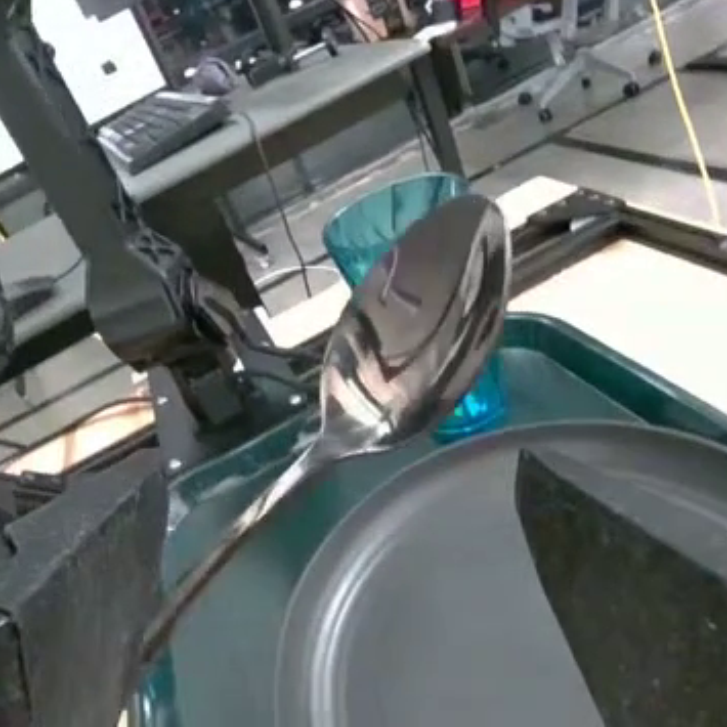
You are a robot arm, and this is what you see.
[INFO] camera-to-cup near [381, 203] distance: 41.9cm
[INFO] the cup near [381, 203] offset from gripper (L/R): right: 4.7cm
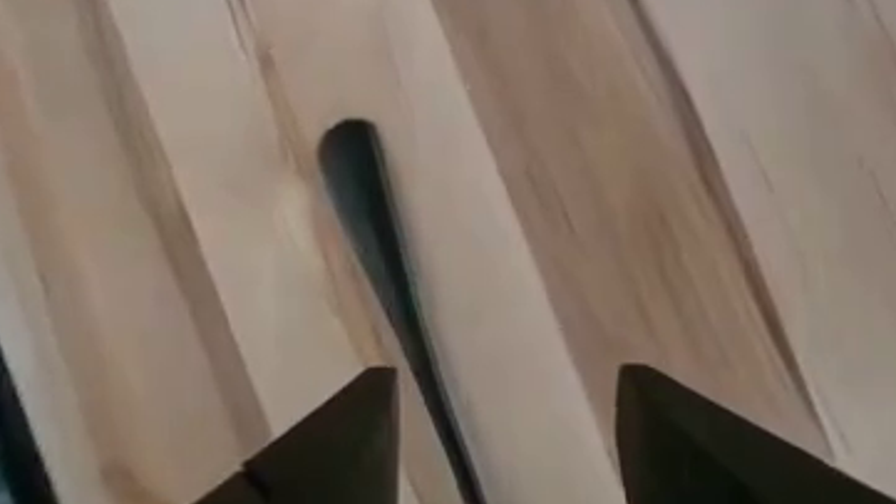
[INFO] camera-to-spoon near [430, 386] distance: 20.2cm
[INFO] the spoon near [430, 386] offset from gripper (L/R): left: 1.4cm
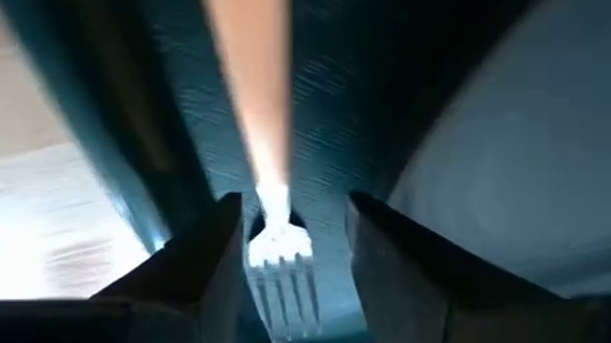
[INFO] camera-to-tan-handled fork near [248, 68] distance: 11.5cm
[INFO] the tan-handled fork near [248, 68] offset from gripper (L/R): left: 1.4cm
